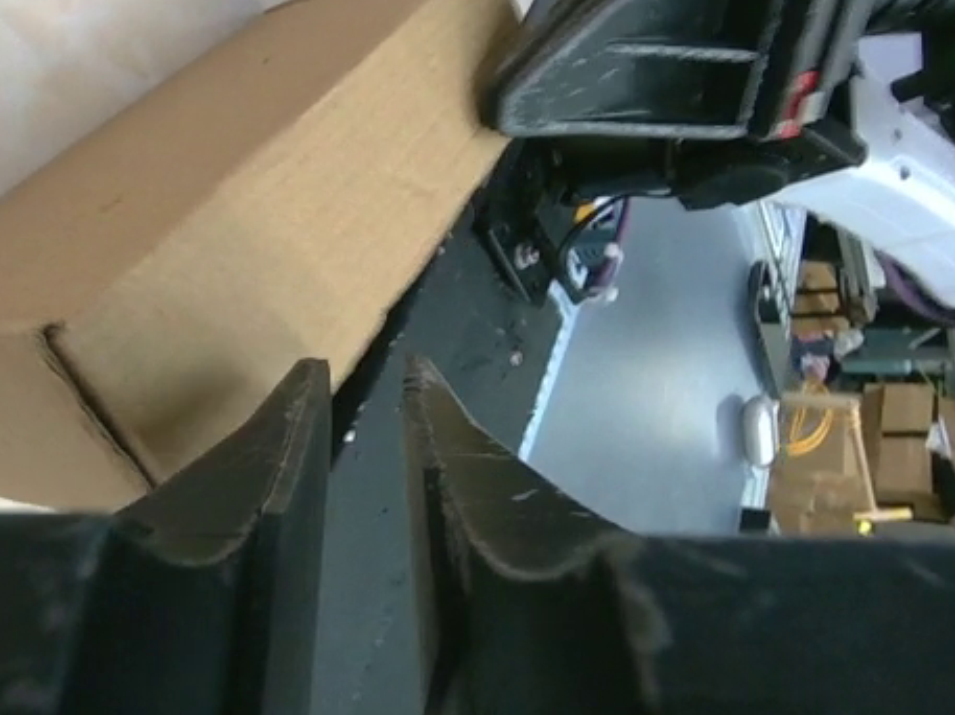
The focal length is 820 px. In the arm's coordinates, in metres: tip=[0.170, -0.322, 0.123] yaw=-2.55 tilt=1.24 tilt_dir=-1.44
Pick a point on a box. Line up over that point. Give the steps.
Box: pixel (237, 228)
Where the gripper would land: (41, 381)
Gap right in the picture ≈ -0.016 m (measured parallel to the ground, though from here the point appears right of the landing spot)
Gap up in the picture ≈ 0.028 m
Picture right, in the arm's axes = (cos(yaw), sin(yaw)) = (cos(-2.55), sin(-2.55)) = (-0.830, -0.558)
Picture up, in the arm's axes = (-sin(yaw), cos(yaw)) = (0.558, -0.830)
Move = gap right × picture right + gap up × picture up = -0.016 × (-0.830, -0.558) + 0.028 × (0.558, -0.830) = (0.029, -0.014) m
Goal = tip + move = (0.170, -0.322) + (0.029, -0.014) = (0.199, -0.336) m
Distance to move = √(0.029² + (-0.014)²) = 0.032 m
Lined up already (within 0.02 m)? 0.032 ≥ 0.02, so no
